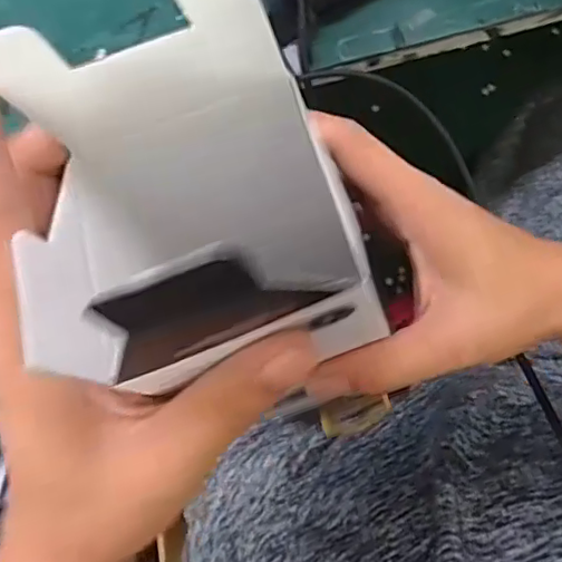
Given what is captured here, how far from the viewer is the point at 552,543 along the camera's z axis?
31.9 cm

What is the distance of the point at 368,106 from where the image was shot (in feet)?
3.872

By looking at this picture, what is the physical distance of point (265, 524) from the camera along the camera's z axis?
1.630 ft

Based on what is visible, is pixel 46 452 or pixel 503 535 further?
pixel 503 535

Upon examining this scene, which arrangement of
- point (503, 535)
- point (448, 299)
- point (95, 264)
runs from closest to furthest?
point (95, 264) < point (448, 299) < point (503, 535)

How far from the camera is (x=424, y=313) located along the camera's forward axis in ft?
0.816

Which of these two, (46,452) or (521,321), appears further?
(521,321)

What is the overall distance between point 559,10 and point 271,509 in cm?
42.0

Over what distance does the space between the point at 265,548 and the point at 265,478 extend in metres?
0.053

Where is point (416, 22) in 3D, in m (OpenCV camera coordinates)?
(0.095, -0.183, 0.412)

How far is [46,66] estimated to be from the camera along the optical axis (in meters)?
0.162

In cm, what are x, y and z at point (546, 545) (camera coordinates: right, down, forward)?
(13.3, 12.8, 31.9)

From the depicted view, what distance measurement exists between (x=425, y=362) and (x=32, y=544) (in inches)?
5.52

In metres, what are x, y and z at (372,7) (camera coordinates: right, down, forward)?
(0.066, -0.198, 0.424)

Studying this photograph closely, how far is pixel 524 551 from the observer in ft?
1.053

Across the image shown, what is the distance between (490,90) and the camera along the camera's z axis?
116.0 centimetres

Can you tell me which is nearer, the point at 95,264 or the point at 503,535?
the point at 95,264

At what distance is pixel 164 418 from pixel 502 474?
0.238 m

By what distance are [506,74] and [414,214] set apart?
1.060 m

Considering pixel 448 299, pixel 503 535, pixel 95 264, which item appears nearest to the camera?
pixel 95 264

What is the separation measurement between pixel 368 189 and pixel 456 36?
0.235m

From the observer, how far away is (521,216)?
1.927ft

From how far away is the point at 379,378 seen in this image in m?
0.249
